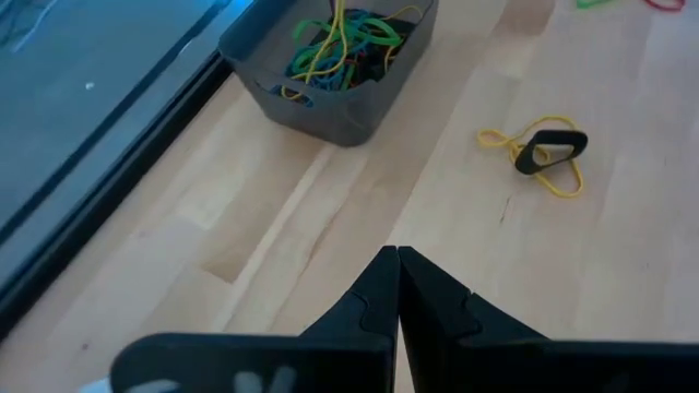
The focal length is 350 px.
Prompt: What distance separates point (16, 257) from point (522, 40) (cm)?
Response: Somewhere around 51.7 centimeters.

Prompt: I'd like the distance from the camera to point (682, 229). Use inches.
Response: That's 10.2 inches.

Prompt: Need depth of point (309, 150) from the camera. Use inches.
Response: That's 13.0 inches.

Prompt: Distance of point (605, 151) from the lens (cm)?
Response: Maybe 29.5 centimeters.

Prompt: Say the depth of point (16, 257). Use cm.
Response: Somewhere near 30.2 centimeters.

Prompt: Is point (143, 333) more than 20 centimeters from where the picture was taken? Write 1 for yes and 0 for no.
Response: 1

